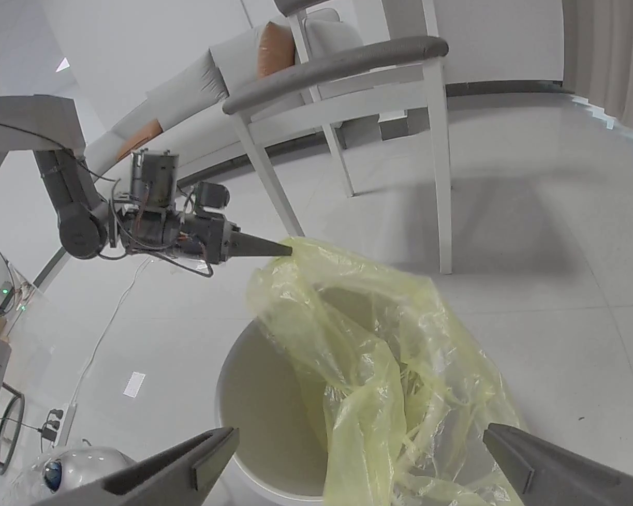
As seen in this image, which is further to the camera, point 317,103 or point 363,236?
point 363,236

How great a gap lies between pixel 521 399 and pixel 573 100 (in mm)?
1995

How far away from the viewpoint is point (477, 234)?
59.2 cm

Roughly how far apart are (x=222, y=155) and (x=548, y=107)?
73.89 inches

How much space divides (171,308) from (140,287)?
1.150ft

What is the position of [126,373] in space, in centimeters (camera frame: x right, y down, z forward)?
(-60.8, 34.4, 70.0)

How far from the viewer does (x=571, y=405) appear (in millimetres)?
252

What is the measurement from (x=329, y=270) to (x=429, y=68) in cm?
30.1

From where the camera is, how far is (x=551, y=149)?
77.6 centimetres

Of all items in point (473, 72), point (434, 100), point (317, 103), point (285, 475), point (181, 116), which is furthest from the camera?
point (181, 116)

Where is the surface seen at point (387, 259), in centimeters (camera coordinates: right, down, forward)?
(17.4, 1.4, 64.7)

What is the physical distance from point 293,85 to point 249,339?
0.355m

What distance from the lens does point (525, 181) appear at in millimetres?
684

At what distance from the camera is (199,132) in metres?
1.421

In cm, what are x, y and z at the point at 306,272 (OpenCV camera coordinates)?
(-1.1, 2.0, 28.8)

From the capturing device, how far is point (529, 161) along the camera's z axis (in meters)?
0.758

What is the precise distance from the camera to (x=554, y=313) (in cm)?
37.1

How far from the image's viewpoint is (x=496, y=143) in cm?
92.3

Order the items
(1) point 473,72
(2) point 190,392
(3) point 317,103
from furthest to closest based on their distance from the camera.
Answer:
(1) point 473,72, (2) point 190,392, (3) point 317,103

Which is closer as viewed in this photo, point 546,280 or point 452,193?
point 546,280

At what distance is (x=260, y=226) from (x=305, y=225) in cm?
21.0

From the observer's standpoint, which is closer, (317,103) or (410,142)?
(317,103)

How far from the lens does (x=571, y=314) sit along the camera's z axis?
1.157ft
